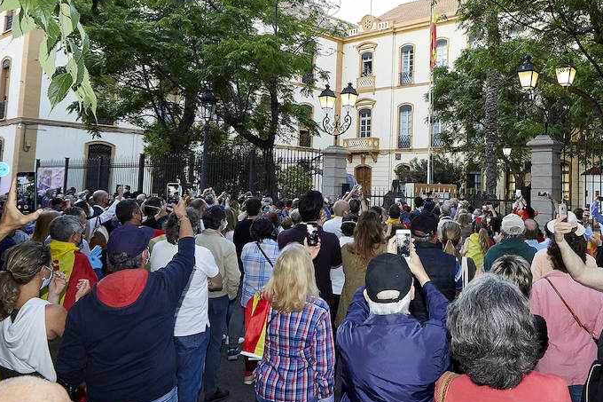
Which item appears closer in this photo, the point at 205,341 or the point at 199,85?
the point at 205,341

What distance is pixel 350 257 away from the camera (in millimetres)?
5474

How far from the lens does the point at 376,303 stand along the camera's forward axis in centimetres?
294

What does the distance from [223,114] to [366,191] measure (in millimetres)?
19192

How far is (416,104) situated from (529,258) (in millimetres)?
31552

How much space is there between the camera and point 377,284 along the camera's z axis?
9.58ft

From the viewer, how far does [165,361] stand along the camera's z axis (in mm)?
3678

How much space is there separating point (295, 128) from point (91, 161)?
13.9 metres

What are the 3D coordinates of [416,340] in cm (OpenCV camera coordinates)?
(57, 67, 280)

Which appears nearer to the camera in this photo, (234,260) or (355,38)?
(234,260)

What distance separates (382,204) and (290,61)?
20.7ft

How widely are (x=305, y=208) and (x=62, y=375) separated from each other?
353cm

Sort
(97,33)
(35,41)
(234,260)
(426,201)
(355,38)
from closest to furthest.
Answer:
(234,260)
(426,201)
(97,33)
(35,41)
(355,38)

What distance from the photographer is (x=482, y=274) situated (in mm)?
2857

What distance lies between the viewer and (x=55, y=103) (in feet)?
7.28

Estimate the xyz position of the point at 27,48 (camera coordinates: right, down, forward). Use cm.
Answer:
(-1356, -796, 3180)

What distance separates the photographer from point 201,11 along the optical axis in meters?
19.2

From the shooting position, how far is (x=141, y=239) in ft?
13.5

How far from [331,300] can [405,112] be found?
102 feet

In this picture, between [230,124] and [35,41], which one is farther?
[35,41]

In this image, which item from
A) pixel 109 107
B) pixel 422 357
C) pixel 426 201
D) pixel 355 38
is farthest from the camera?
pixel 355 38

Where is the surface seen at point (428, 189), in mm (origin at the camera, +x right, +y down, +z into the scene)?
(5644, -506, 24601)

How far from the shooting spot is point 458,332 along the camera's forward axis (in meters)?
2.37
